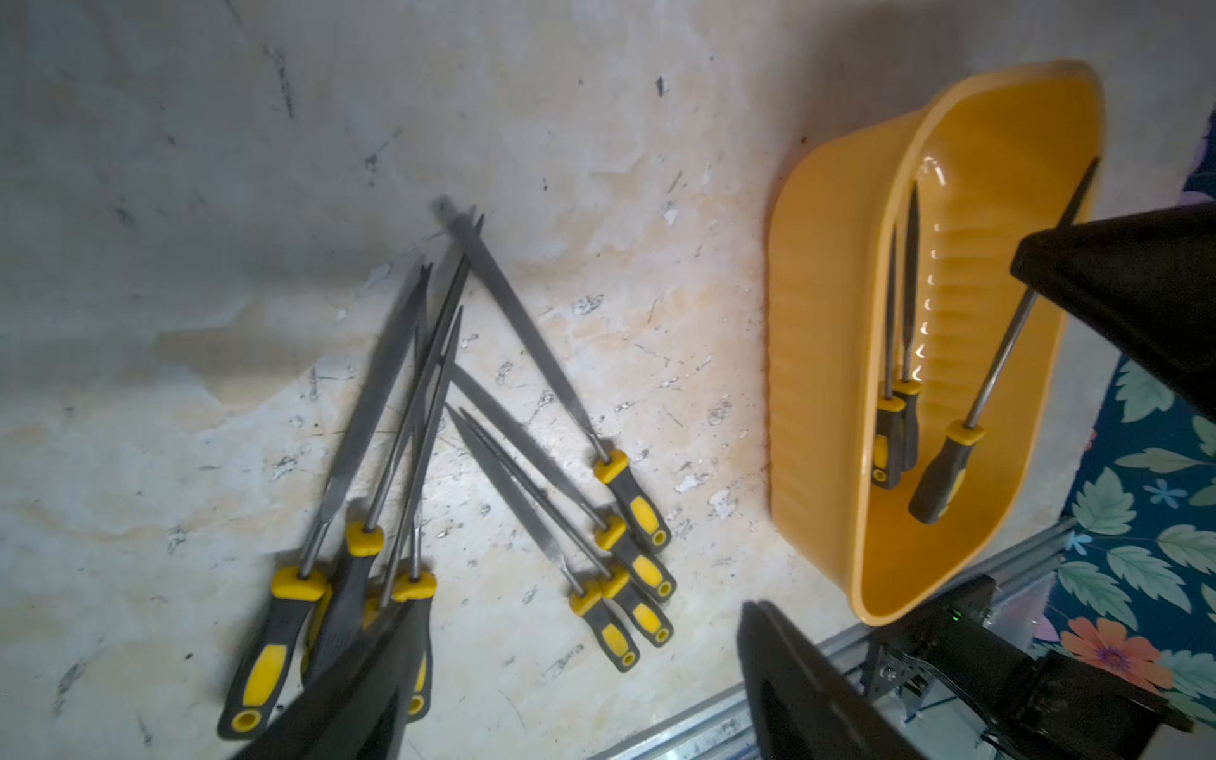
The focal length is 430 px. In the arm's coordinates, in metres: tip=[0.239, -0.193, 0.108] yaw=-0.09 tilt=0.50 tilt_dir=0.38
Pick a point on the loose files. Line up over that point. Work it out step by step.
Loose files: at (520, 320)
Spot straight below the gripper: (490, 454)
Offset right in the image ≈ 0.014 m
Offset up in the image ≈ 0.053 m
Image right, in the arm's axes = (cos(yaw), sin(yaw)) = (cos(-0.09), sin(-0.09)) = (0.996, -0.090)
Image up, in the arm's axes = (-sin(yaw), cos(yaw)) = (0.090, 0.996)
Move = offset right × image right + offset up × image up = 0.014 × (0.996, -0.090) + 0.053 × (0.090, 0.996) = (0.019, 0.052) m
Target = tip + move = (0.239, -0.193) + (0.019, 0.052) = (0.258, -0.141) m
Length of the move = √(0.019² + 0.052²) = 0.055 m
Lined up to begin with (within 0.02 m)? 0.055 ≥ 0.02, so no
